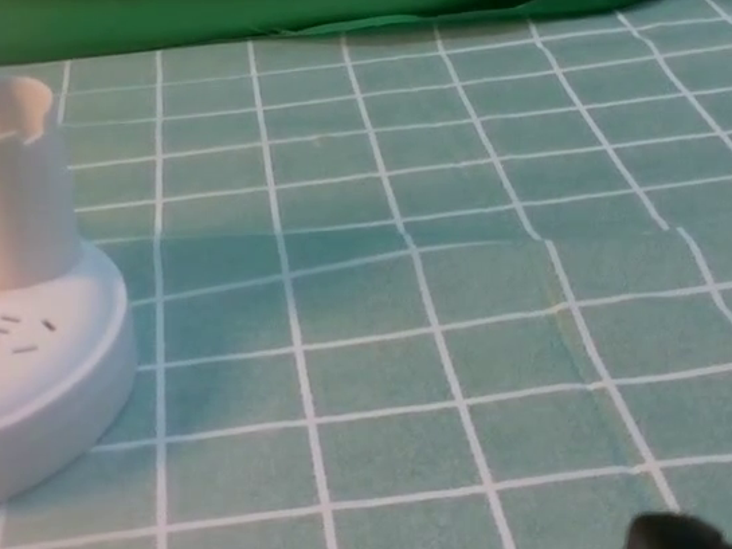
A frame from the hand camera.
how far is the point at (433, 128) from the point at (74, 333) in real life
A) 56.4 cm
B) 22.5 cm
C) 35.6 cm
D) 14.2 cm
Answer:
B) 22.5 cm
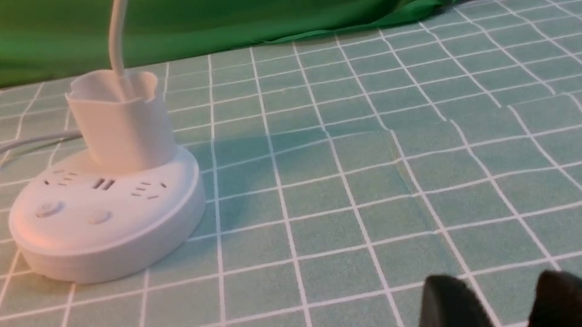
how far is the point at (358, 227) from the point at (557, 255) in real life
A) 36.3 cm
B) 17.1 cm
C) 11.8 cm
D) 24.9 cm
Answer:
C) 11.8 cm
